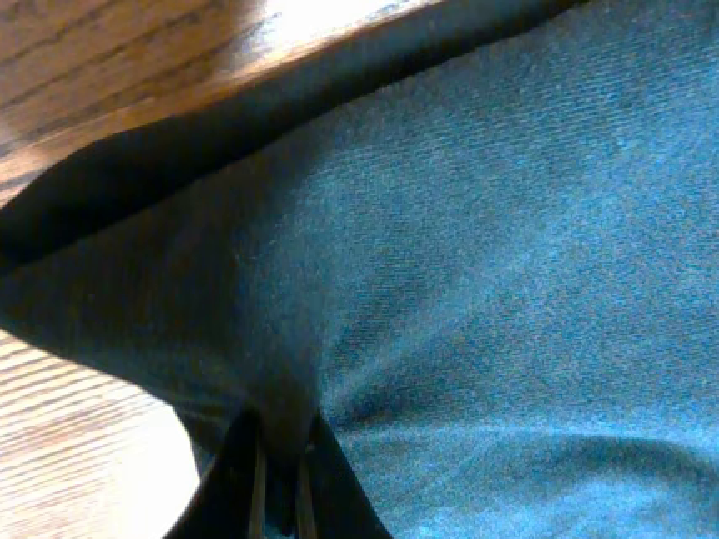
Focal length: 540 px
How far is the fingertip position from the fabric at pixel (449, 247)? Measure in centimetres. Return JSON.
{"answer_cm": 4.9}
